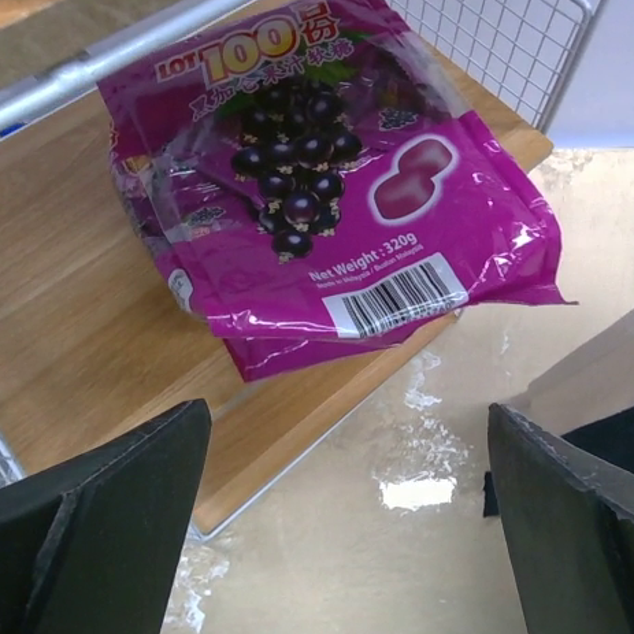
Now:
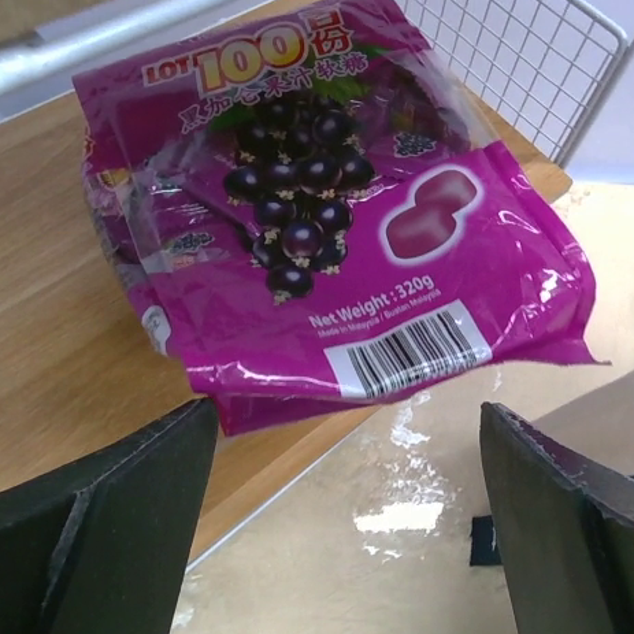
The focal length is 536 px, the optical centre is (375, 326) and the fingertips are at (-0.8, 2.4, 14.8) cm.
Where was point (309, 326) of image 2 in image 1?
[309, 281]
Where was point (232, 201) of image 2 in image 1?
[239, 178]
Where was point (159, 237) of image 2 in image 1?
[178, 213]
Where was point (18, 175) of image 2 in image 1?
[52, 169]
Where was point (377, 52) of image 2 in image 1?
[361, 37]
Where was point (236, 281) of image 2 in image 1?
[246, 246]
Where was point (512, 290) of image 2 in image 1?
[485, 242]
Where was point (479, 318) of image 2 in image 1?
[457, 267]
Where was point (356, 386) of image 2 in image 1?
[351, 328]
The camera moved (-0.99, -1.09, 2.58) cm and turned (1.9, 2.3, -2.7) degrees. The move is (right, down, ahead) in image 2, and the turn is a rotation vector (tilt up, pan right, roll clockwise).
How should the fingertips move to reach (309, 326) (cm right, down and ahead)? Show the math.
Same point in image 1: (309, 281)
Lens distortion: small
Corrected for the turn = (309, 281) rotated by (-1.9, -2.3, 2.7) degrees = (289, 295)
Parallax in y = 295 - 326 = -31 px
Pixels from centre = 295 - 326 = -31 px
Depth = (focal length * move down - pixels from centre * move ahead) / parallax = (536 * (-1.09) - (-31) * 2.58) / (-31) = (-584.24 - (-79.98)) / (-31) = -504.26 / (-31) = 16.3 cm
Right of the camera = (x - centre x) * depth / focal length = (309 - 375) * 16.3 / 536 = -2.0 cm
Down from the camera = (y - centre y) * depth / focal length = (326 - 326) * 16.3 / 536 = 0.0 cm
From the fingertips = (right, down, depth) - fingertips = (-2.0, 0.0, 16.3) - (-0.8, 2.4, 14.8) = (-1.2, -2.4, 1.5) cm
Between the fingers? no
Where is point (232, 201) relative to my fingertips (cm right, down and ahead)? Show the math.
Same point in image 1: (239, 178)
Lens distortion: small, but the shift is too small to rely on once the turn is undone
Depth by eye ~ 17.3 cm
Right of the camera = (x - centre x) * depth / focal length = (232 - 375) * 17.3 / 536 = -4.6 cm
Down from the camera = (y - centre y) * depth / focal length = (201 - 326) * 17.3 / 536 = -4.0 cm
From the fingertips = (right, down, depth) - fingertips = (-4.6, -4.0, 17.3) - (-0.8, 2.4, 14.8) = (-3.8, -6.4, 2.5) cm
Between the fingers? no
